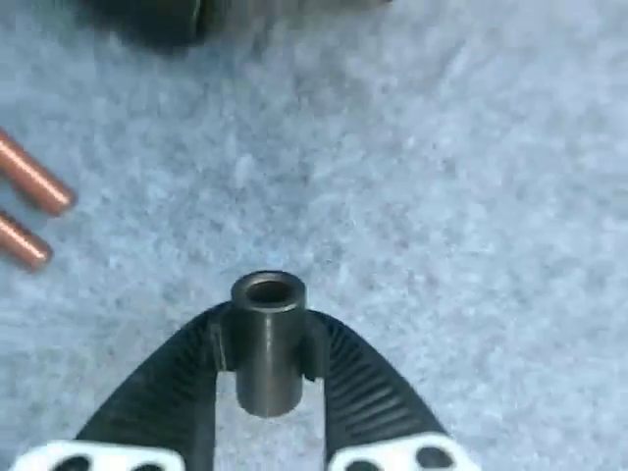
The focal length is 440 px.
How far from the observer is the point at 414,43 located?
0.437 feet

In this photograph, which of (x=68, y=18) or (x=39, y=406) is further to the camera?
(x=39, y=406)

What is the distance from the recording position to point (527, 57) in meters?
0.139

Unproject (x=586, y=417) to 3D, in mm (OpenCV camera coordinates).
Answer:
(101, 70, 171)

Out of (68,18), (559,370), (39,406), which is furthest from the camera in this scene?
(559,370)

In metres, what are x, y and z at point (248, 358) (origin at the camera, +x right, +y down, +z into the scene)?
(-0.019, 0.030, 0.110)

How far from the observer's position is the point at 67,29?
0.393 feet

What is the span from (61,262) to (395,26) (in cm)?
12.2

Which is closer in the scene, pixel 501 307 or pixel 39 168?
pixel 39 168

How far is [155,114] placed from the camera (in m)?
0.128

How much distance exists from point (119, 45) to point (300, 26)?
1.99 inches

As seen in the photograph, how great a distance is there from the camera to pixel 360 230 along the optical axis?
0.471ft

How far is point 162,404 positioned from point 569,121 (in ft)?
0.474

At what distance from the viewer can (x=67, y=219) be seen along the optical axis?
13.1cm

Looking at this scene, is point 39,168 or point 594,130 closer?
point 39,168

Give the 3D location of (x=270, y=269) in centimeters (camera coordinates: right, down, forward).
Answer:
(-1.7, 1.1, 14.2)

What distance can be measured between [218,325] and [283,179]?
0.050 metres

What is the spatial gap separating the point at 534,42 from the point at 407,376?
0.384 ft

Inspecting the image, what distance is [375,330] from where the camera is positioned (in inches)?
5.98

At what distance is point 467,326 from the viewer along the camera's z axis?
156 millimetres

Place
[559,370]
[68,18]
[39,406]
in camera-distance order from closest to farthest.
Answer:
[68,18] < [39,406] < [559,370]

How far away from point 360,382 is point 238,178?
72 millimetres

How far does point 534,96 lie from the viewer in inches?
5.58
